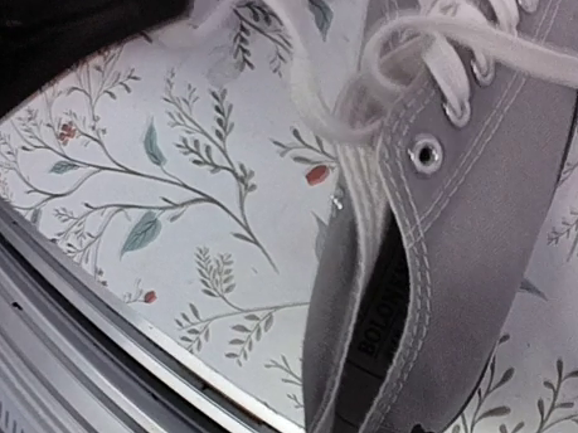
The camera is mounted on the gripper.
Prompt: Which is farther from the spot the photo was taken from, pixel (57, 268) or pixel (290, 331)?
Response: Pixel (57, 268) lies farther out.

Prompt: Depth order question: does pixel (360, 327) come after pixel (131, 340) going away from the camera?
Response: no

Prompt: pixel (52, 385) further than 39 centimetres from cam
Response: no

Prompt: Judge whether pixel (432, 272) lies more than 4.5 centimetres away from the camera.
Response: yes

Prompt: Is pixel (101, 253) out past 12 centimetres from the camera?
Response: yes

